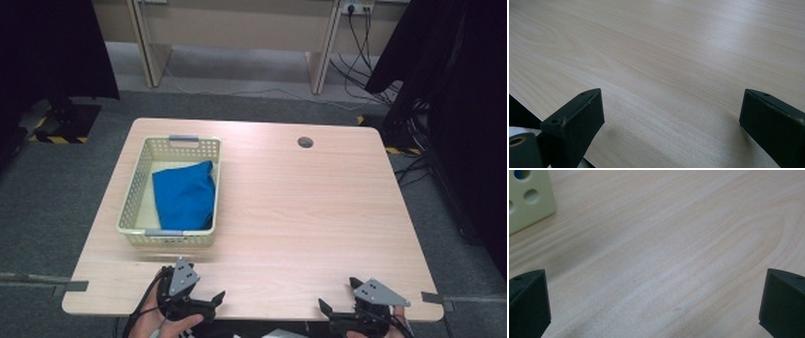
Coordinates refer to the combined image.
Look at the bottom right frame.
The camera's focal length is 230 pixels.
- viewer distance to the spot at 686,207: 17 cm
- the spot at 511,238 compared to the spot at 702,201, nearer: the spot at 511,238
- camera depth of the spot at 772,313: 9 cm
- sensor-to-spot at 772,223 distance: 17 cm
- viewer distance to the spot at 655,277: 13 cm
